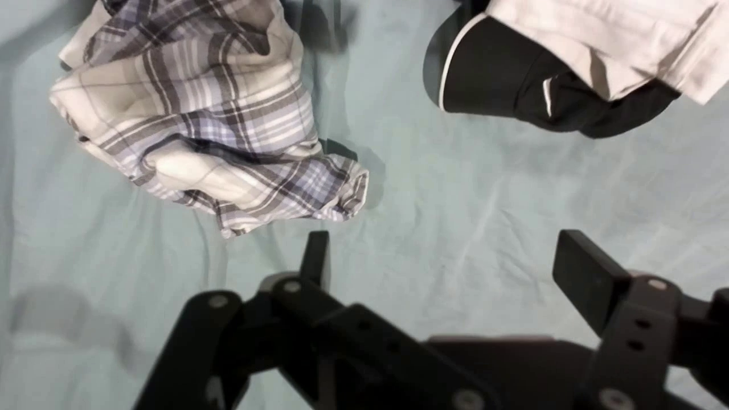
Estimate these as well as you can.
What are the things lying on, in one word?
Sheet

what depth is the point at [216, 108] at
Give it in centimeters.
32.4 cm

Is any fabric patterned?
Yes, one is plaid.

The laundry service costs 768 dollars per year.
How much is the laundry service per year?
768 dollars

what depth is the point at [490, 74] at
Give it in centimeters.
38.8 cm

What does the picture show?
A black robotic gripper is above a pale blue-green sheet with a crumpled plaid cloth at the upper left and black and whitish fabric items at the upper right.

